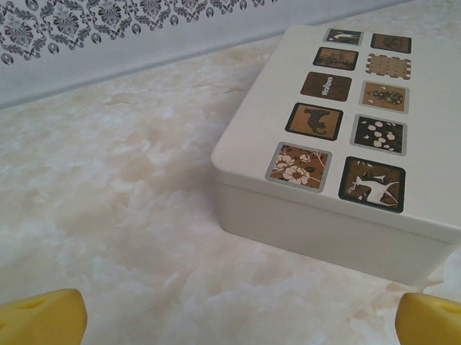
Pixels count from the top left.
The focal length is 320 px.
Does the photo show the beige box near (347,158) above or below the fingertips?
above

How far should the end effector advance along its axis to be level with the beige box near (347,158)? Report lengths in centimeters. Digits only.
14

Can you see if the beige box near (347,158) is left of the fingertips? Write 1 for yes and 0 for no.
0

